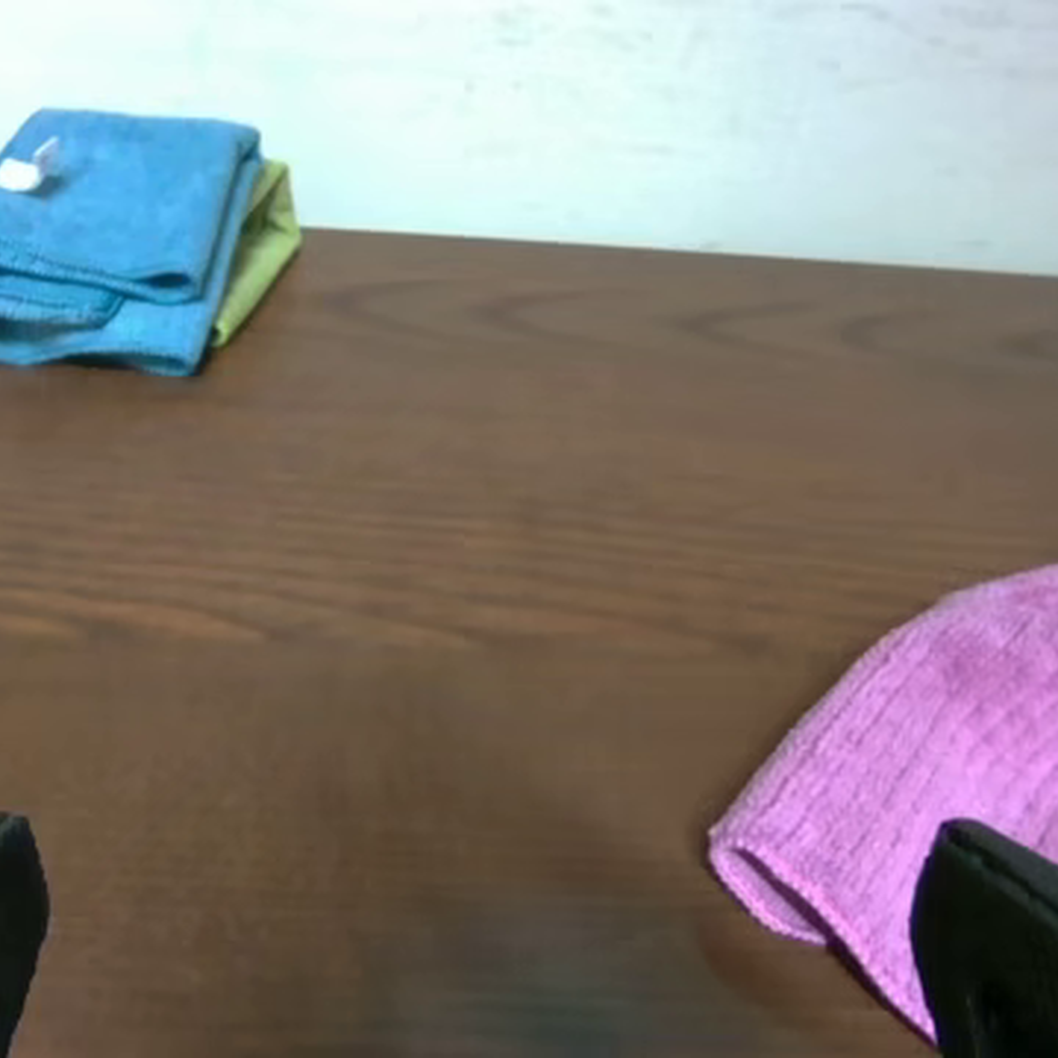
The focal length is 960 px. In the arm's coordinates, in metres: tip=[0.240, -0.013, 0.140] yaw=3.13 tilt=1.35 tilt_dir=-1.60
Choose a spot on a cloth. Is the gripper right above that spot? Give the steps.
Cloth: pixel (95, 254)
Where the gripper would land: below the picture
Offset right in the picture ≈ -0.164 m
Offset up in the picture ≈ 0.364 m
Picture right, in the arm's axes = (cos(yaw), sin(yaw)) = (cos(3.13), sin(3.13)) = (-1.000, 0.012)
Picture up, in the arm's axes = (-sin(yaw), cos(yaw)) = (-0.012, -1.000)
Move = offset right · picture right + offset up · picture up = -0.164 · (-1.000, 0.012) + 0.364 · (-0.012, -1.000) = (0.160, -0.366) m
New position = tip + move = (0.240, -0.013) + (0.160, -0.366) = (0.400, -0.379) m
Distance to move = √(0.160² + (-0.366)²) = 0.399 m
Lined up (within 0.02 m)? 0.399 ≥ 0.02, so no
